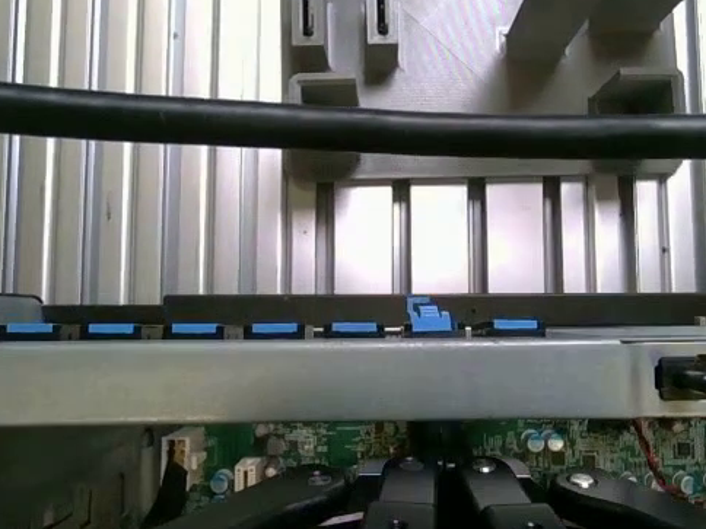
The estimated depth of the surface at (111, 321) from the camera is 277 mm.
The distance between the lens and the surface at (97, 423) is 120 mm.
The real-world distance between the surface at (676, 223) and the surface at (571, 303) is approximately 79 mm.
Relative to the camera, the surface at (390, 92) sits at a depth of 296 mm.
